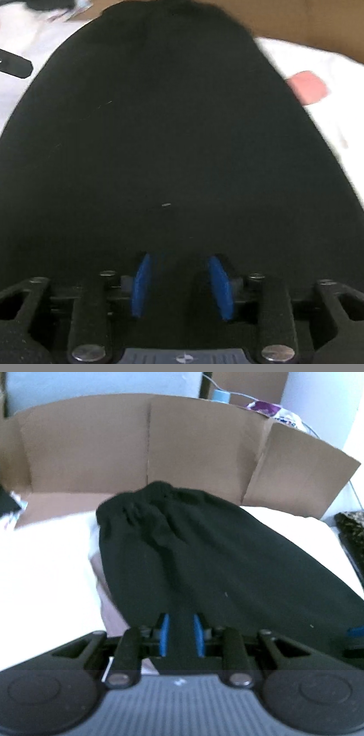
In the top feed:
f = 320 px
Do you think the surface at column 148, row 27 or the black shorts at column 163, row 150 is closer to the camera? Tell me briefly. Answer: The black shorts at column 163, row 150, it seems.
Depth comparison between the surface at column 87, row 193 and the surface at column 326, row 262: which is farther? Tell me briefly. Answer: That would be the surface at column 87, row 193.
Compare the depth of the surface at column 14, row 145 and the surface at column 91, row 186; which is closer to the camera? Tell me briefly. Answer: Going with the surface at column 91, row 186.
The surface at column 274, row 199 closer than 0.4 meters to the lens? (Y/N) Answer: Y
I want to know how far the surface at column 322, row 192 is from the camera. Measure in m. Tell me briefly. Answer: 0.211 meters or so.
